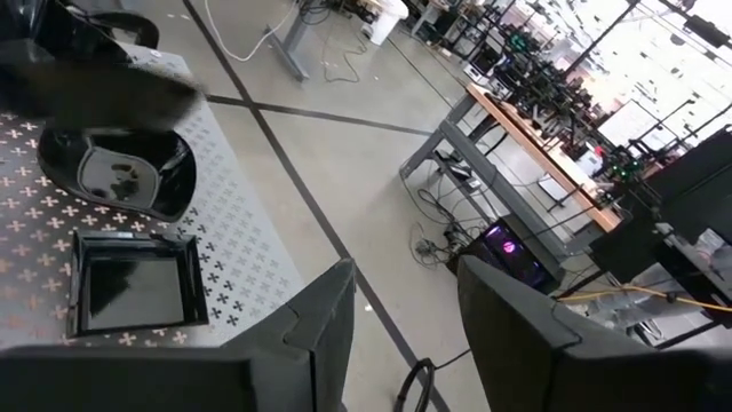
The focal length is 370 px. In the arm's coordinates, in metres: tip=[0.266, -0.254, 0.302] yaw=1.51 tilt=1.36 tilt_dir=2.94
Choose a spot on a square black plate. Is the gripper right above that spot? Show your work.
Square black plate: at (135, 285)
Going straight down, the gripper lands: below the picture
Offset right in the picture ~ -0.076 m
Offset up in the picture ~ 0.068 m
Picture right, in the arm's axes = (cos(yaw), sin(yaw)) = (cos(1.51), sin(1.51)) = (0.061, 0.998)
Picture up, in the arm's axes = (-sin(yaw), cos(yaw)) = (-0.998, 0.061)
Move = offset right * picture right + offset up * picture up = -0.076 * (0.061, 0.998) + 0.068 * (-0.998, 0.061) = (-0.073, -0.072) m
Goal = tip + move = (0.266, -0.254) + (-0.073, -0.072) = (0.193, -0.326) m
Distance to move = sqrt((-0.073)**2 + (-0.072)**2) = 0.103 m
Lined up (within 0.02 m)? 0.103 >= 0.02, so no
